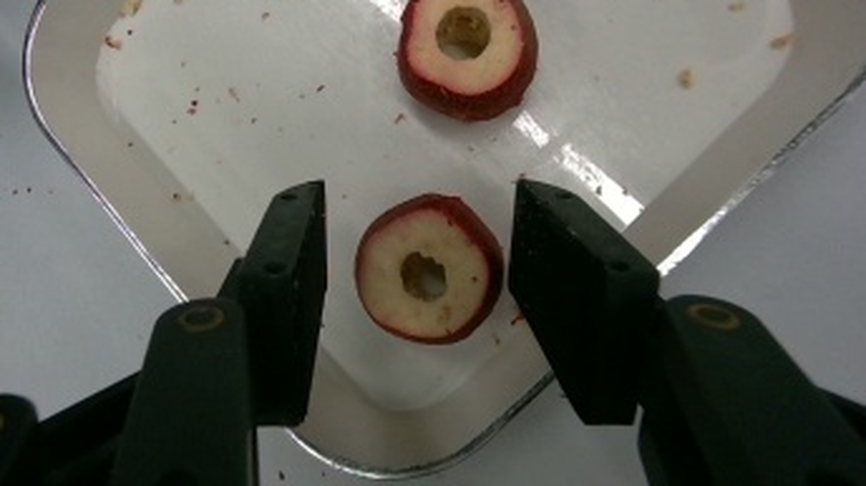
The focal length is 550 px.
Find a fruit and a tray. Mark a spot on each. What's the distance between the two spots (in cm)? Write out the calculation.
Fruit: at (426, 268), depth ≈ 11.1 cm
Tray: at (834, 71), depth ≈ 10.1 cm
Gap in the image plane ≈ 8.4 cm
Depth gap = 11.1 - 10.1 = 1.0 cm
Straight-line distance = √(gap in the image plane² + depth gap²) = √(8.4² + 1.0²) = 8.5 cm
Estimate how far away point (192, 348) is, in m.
0.061
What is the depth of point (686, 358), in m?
0.058
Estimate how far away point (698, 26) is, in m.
0.119
